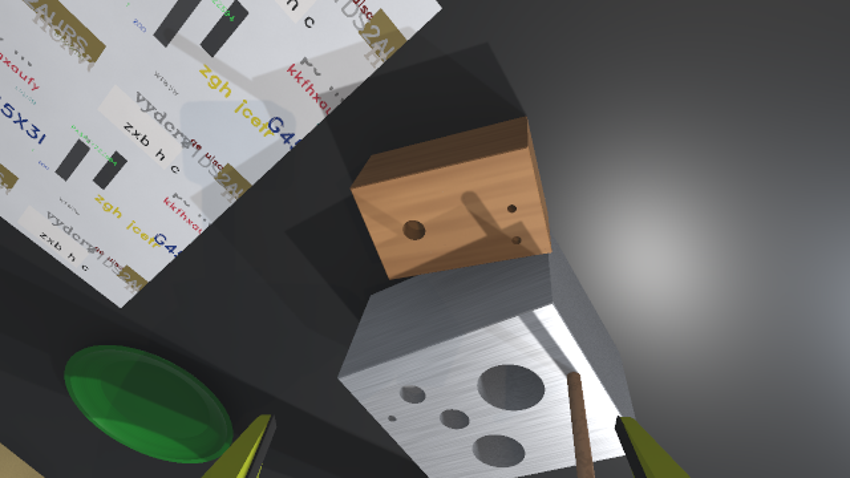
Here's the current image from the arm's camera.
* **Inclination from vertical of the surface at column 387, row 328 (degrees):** 0
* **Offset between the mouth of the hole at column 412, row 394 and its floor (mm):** 6
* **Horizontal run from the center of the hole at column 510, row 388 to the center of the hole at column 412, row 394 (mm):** 48
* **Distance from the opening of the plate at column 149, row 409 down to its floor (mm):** 8
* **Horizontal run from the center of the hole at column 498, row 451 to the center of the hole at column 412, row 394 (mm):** 57
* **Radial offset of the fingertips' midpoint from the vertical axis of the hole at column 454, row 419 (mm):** 111
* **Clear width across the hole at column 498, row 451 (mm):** 27
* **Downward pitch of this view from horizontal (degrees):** 57
